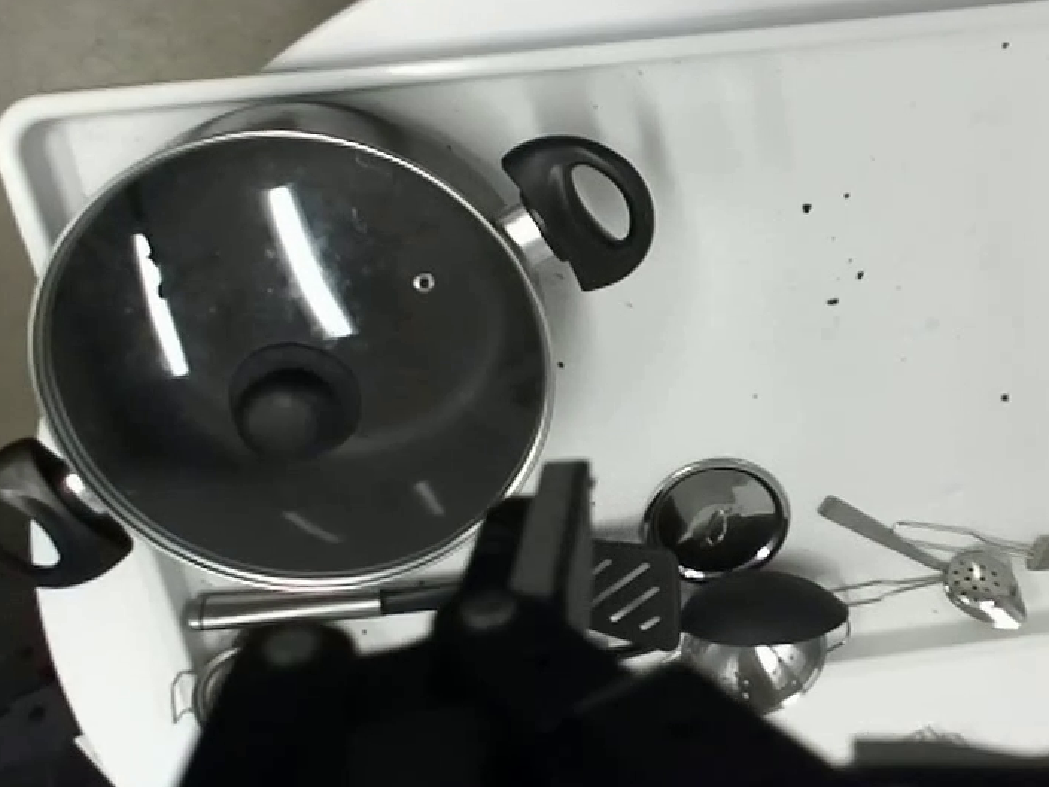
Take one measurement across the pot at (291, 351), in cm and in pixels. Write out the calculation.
Actual size ≈ 25.8 cm
Edge pixels: (307, 588), (309, 105)
Size in the image = √((309 - 307)² + (588 - 105)²) = 483 px
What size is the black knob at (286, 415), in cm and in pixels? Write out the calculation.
Actual size ≈ 4.8 cm
Edge pixels: (242, 433), (339, 395)
Size in the image = √((339 - 242)² + (433 - 395)²) = 104 px
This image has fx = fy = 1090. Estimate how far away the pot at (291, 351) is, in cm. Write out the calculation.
Distance from the camera = focal length · actual size / size in the image = 1090 · 25.8 / 483 = 58.2 cm
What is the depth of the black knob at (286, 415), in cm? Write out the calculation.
Distance from the camera = focal length · actual size / size in the image = 1090 · 4.8 / 104 = 50.3 cm
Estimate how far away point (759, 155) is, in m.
0.64
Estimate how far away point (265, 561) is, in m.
0.59
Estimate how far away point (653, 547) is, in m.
0.71
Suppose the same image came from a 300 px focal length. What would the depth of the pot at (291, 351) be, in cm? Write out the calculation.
Distance from the camera = focal length · actual size / size in the image = 300 · 25.8 / 483 = 16.0 cm
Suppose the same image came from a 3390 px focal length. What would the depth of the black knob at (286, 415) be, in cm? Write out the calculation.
Distance from the camera = focal length · actual size / size in the image = 3390 · 4.8 / 104 = 156.5 cm
